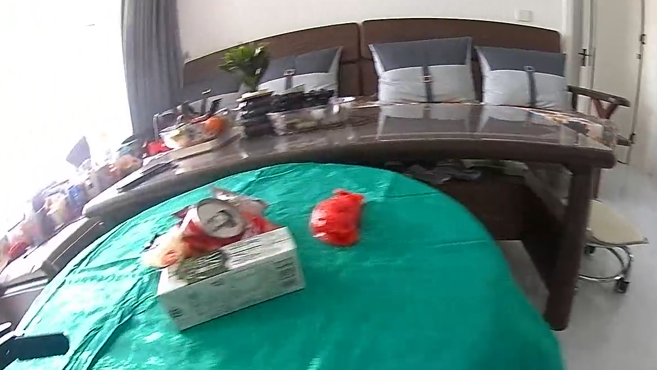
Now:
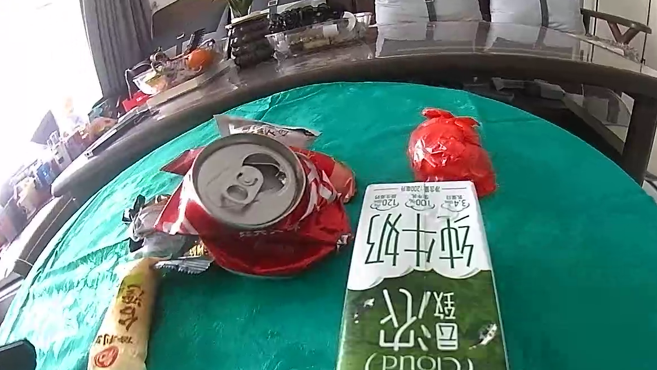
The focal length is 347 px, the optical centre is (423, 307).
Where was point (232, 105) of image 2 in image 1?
[231, 172]
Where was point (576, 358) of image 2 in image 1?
[349, 325]
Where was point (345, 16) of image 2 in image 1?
[332, 102]
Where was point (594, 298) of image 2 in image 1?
[382, 298]
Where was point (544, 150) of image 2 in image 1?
[418, 215]
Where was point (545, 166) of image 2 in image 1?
[409, 225]
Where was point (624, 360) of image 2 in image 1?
[381, 329]
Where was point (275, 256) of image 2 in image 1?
hidden
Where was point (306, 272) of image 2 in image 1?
hidden
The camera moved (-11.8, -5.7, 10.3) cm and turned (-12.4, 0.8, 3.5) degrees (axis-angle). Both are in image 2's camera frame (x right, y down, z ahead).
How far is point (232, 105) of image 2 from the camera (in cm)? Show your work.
Same point in image 1: (231, 172)
Lens distortion: too large to triangulate
Estimated depth ≈ 39.7 cm
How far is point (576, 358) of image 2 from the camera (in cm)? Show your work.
Same point in image 1: (349, 325)
Lens distortion: too large to triangulate
Estimated depth ≈ 13.1 cm
